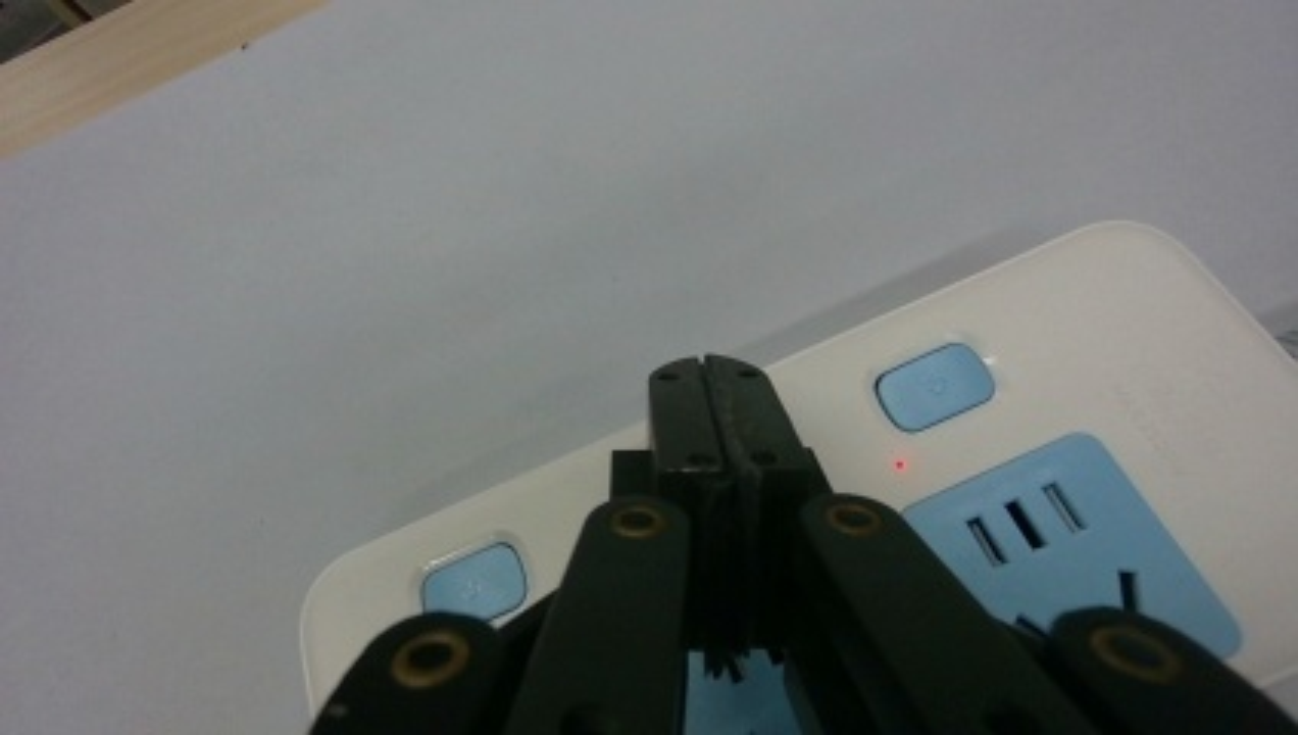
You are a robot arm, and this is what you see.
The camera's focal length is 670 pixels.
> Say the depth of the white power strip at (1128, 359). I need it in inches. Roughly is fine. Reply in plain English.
In camera coordinates, the white power strip at (1128, 359) has a depth of 4 in.
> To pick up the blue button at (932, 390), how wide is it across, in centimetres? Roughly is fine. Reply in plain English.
Side to side, the width of the blue button at (932, 390) is about 1 cm.
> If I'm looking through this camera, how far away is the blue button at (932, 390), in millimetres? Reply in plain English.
The distance from the camera to the blue button at (932, 390) is 110 mm.
